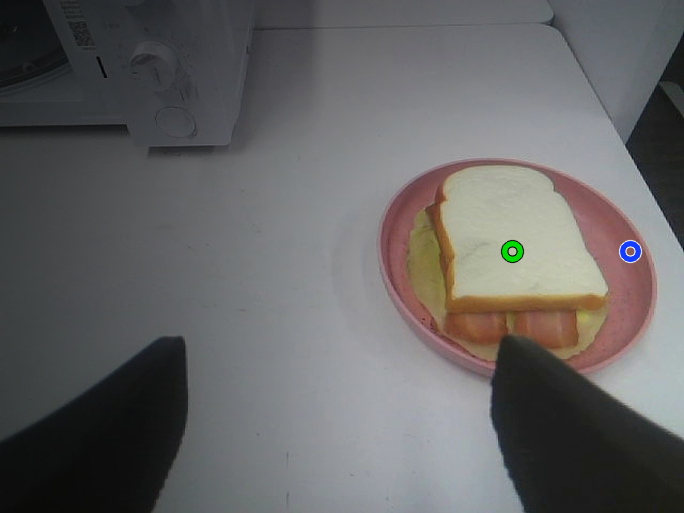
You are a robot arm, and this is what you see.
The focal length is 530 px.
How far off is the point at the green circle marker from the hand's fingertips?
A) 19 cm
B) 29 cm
B)
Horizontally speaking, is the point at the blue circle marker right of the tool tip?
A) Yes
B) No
A)
